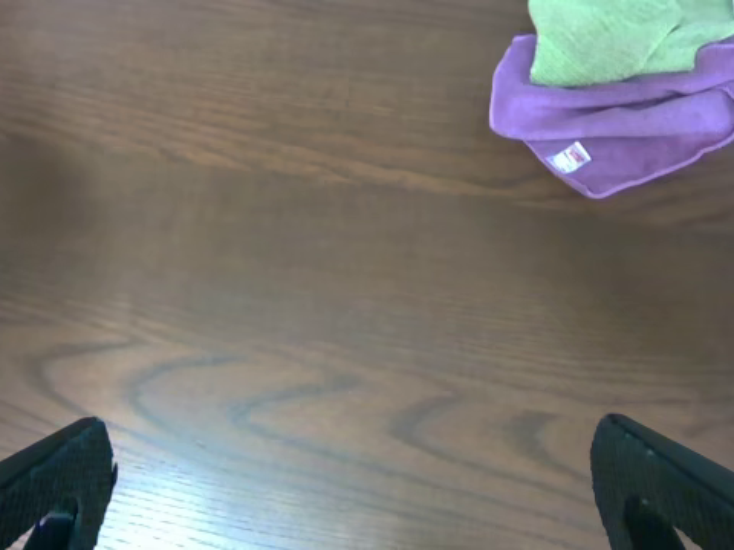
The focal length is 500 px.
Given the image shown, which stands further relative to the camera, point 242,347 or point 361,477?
point 242,347

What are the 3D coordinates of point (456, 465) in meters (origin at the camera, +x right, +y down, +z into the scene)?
(0.071, 0.151, 0.398)

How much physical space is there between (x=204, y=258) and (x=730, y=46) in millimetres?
509

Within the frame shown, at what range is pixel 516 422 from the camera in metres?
0.41

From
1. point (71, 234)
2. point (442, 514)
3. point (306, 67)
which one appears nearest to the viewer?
point (442, 514)

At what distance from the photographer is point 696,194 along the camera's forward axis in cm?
45.6

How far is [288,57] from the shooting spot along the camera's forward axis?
0.52m

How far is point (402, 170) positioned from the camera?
473mm

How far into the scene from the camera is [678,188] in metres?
0.46

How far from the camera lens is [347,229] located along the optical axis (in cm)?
45.8

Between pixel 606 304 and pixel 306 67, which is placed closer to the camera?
pixel 606 304

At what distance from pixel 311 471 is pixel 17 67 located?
0.53m

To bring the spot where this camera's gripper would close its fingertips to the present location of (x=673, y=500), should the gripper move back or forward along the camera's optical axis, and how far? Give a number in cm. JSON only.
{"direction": "back", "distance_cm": 2.3}

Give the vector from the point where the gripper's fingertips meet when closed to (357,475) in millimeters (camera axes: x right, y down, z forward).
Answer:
(-4, 127, 303)

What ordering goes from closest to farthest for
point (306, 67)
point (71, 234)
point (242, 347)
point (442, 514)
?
point (442, 514), point (242, 347), point (71, 234), point (306, 67)

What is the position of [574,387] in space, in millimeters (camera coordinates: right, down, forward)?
(169, 92, 412)

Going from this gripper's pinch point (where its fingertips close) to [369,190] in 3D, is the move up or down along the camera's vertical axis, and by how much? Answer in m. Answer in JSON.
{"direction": "up", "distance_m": 0.114}

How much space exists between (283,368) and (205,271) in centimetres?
11.7

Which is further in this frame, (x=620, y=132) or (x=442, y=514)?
(x=620, y=132)

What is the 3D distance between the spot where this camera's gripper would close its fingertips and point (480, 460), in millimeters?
337

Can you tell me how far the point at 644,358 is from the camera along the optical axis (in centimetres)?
41.7

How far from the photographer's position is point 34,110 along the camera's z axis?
20.04 inches

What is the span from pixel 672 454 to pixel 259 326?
0.39m

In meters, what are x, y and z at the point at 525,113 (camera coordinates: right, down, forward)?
(0.141, -0.144, 0.448)

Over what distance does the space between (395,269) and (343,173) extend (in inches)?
4.25

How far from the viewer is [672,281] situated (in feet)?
1.42

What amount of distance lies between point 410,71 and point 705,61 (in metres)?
0.26
